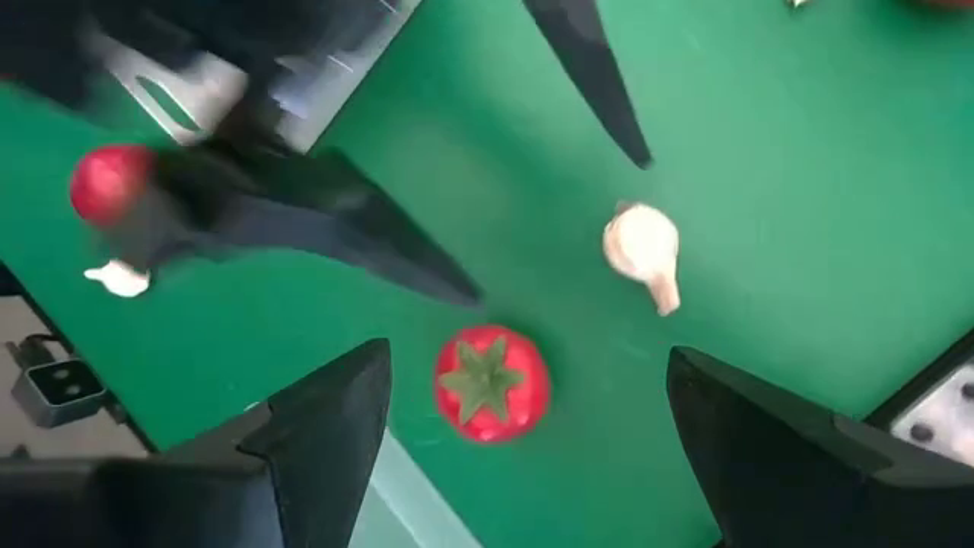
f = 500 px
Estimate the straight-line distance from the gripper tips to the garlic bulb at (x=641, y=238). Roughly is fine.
18 centimeters

